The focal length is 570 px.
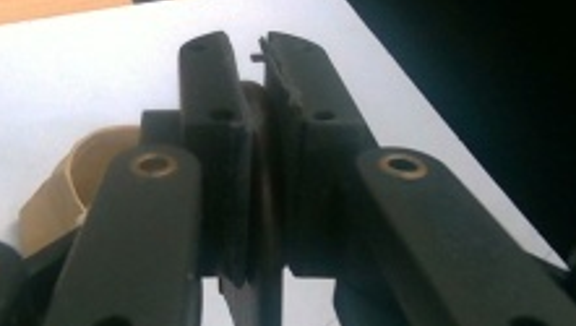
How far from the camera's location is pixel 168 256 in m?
0.06

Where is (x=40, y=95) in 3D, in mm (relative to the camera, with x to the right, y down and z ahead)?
(-169, -46, 365)

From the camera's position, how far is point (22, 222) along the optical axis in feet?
0.97

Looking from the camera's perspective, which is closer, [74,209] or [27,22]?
[74,209]

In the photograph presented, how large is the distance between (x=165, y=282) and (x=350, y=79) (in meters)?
0.54

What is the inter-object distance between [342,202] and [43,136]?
0.31 meters

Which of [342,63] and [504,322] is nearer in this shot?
[504,322]

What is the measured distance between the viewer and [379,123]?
577 mm

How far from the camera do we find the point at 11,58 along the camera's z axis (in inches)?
14.42

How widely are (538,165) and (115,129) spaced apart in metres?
1.02

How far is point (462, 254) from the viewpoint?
2.61 inches

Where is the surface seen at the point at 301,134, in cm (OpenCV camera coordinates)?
(0.2, -0.4, 8.8)

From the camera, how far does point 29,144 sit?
0.34m

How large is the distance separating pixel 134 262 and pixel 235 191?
3.1cm

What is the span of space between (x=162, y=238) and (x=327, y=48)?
21.62 inches

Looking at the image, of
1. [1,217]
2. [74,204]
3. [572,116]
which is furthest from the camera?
[572,116]

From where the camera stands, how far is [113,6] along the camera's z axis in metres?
0.48

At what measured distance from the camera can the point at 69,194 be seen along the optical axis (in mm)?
259

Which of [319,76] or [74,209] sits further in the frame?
[74,209]

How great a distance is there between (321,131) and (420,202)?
0.064 ft

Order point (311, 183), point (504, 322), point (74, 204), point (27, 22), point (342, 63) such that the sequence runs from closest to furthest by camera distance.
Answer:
1. point (504, 322)
2. point (311, 183)
3. point (74, 204)
4. point (27, 22)
5. point (342, 63)

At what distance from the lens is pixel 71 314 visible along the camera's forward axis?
0.05 m

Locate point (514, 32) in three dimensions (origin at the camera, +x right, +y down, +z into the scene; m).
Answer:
(0.420, -0.246, 1.117)
